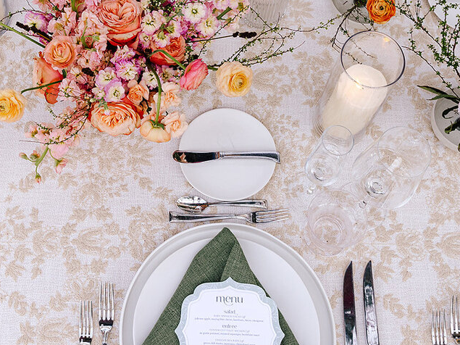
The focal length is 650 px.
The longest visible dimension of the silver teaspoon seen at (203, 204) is 14 cm.
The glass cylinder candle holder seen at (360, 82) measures 9 cm across.
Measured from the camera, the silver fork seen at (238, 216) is 99 cm away.
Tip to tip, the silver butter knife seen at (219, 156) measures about 17 cm.
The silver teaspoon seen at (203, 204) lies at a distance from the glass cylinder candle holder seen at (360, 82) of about 30 cm.
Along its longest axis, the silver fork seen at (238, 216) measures 18 cm.
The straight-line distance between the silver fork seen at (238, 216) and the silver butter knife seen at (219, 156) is 10 cm.
